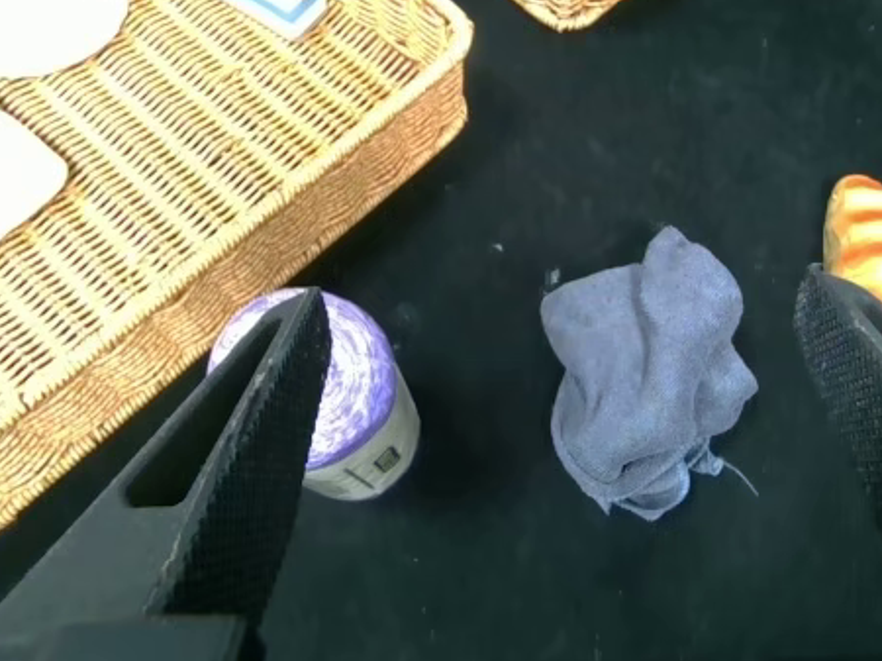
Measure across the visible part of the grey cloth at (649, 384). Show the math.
Actual size ≈ 11.8 cm
Endpoints: (630, 264), (670, 508)
Size in the image = √((670 − 630)² + (508 − 264)²) = 247 px
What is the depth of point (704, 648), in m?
0.287
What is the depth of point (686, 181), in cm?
37.8
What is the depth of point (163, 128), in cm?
35.6
